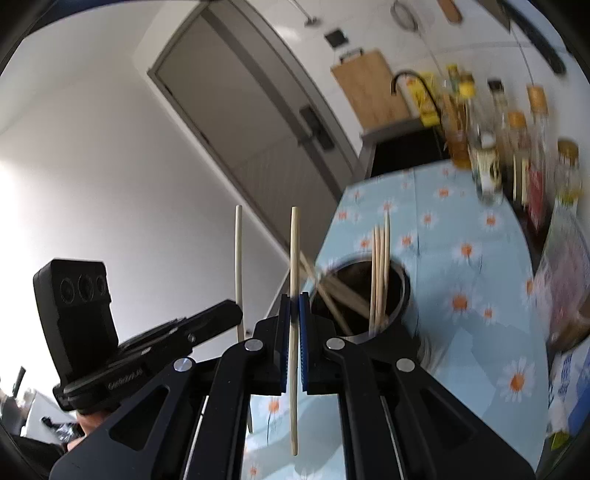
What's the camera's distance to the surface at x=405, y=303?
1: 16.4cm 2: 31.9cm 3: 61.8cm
1
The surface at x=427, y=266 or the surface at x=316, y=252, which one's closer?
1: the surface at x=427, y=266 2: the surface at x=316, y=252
1
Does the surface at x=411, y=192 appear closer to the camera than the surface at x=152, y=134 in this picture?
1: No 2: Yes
2
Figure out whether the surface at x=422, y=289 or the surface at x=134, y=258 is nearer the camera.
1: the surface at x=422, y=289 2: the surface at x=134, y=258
1
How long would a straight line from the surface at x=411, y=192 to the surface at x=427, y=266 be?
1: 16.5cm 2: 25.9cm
2
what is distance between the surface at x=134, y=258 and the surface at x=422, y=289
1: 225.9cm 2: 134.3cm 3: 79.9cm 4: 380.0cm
2
